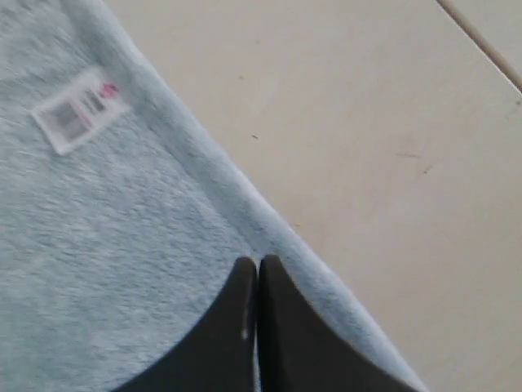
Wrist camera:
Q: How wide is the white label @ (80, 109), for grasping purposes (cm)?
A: Best guess: 4 cm.
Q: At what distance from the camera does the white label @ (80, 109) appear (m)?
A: Depth: 0.25 m.
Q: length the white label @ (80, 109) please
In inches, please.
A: Maybe 2 in.
